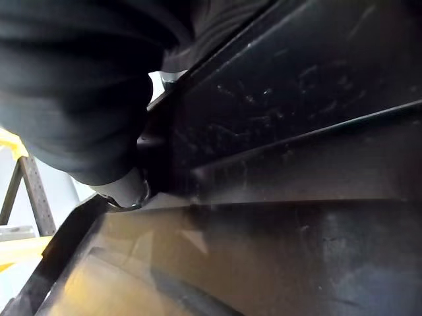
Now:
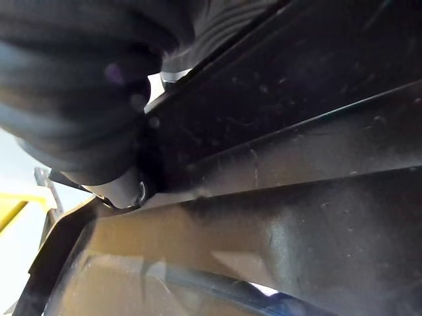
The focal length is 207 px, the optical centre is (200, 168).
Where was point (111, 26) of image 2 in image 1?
on the gripper
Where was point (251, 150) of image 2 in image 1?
moved
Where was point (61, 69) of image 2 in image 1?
on the gripper
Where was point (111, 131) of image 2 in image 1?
on the gripper
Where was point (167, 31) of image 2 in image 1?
on the gripper
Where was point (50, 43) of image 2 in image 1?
on the gripper
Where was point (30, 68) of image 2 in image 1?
on the gripper
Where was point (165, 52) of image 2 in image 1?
on the gripper
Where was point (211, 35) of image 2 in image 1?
on the gripper
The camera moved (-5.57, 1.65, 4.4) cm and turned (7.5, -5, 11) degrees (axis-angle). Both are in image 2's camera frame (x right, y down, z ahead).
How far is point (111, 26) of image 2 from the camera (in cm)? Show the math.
Match in image 1: it moves with the camera, so can't triangulate
Depth ≈ 4.3 cm
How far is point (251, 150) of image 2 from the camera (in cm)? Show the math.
Match in image 1: it moved, so can't triangulate
Depth ≈ 8.8 cm
